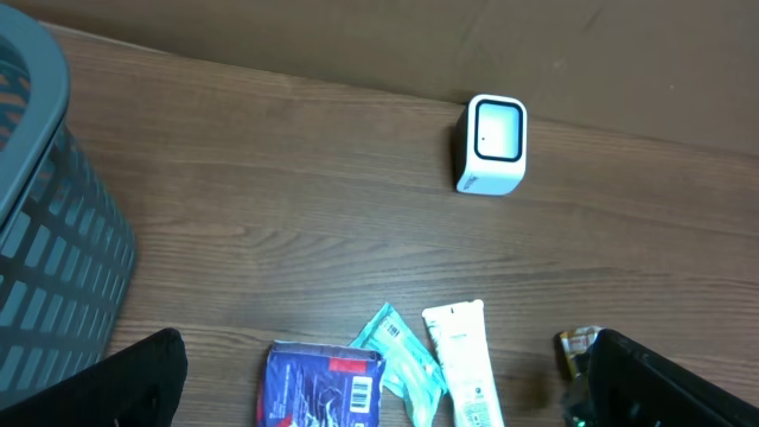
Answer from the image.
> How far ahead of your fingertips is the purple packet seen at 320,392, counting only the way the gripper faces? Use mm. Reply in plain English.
Depth-wise, along the approach, the purple packet seen at 320,392 lies in front of the fingers by 191 mm.
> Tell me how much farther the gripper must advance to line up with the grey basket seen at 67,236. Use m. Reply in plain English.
Measured along the approach axis, the fingertips are short of the grey basket seen at 67,236 by 0.172 m.
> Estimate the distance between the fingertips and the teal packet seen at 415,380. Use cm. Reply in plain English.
The gap between the jaw tips and the teal packet seen at 415,380 is about 37.3 cm.
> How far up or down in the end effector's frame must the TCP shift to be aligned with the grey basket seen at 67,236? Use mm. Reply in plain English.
The up/down offset of the grey basket seen at 67,236 from the tool axis, in the gripper frame, is 65 mm down.
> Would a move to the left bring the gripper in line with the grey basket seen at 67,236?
yes
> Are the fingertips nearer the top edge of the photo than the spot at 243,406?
Yes.
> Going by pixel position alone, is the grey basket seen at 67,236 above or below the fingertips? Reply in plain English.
The grey basket seen at 67,236 appears above the fingertips in the 2D image.
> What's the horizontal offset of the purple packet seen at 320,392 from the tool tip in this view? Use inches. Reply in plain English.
To line the gripper up with the purple packet seen at 320,392, it needs to move 2.3 in to the left.
